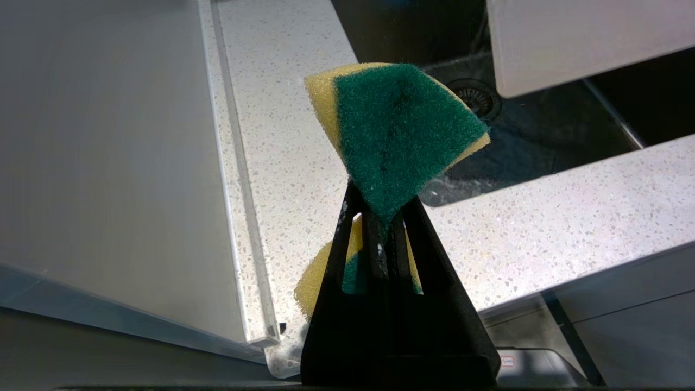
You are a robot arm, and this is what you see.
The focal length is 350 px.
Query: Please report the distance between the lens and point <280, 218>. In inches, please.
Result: 13.4 in
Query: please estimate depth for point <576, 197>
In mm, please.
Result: 333 mm
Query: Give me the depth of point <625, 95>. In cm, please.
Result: 64.0 cm
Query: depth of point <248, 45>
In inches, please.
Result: 18.5 in
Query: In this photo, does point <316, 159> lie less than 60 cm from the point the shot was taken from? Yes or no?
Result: yes
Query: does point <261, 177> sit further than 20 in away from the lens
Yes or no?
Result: no
